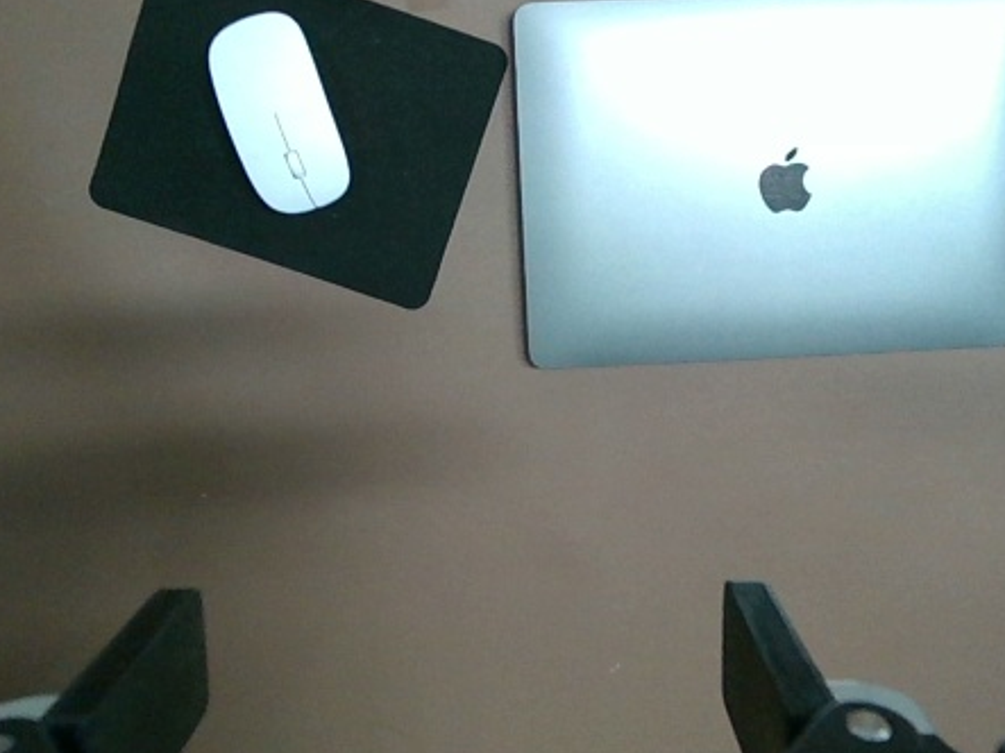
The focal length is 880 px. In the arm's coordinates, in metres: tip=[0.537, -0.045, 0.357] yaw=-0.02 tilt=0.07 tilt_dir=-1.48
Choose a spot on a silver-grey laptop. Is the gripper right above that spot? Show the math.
Silver-grey laptop: at (767, 173)
Spot straight below the gripper: (502, 284)
Error right in the image: about 0.156 m
Error up in the image: about 0.062 m
Image right, in the arm's axes = (cos(yaw), sin(yaw)) = (cos(-0.02), sin(-0.02)) = (1.000, -0.020)
Image up, in the arm's axes = (-sin(yaw), cos(yaw)) = (0.020, 1.000)
Move = error right * image right + error up * image up = 0.156 * (1.000, -0.020) + 0.062 * (0.020, 1.000) = (0.157, 0.059) m
New position = tip + move = (0.537, -0.045) + (0.157, 0.059) = (0.694, 0.014) m
Length of the move = sqrt(0.157^2 + 0.059^2) = 0.168 m
Lined up (within 0.02 m)? 0.168 >= 0.02, so no
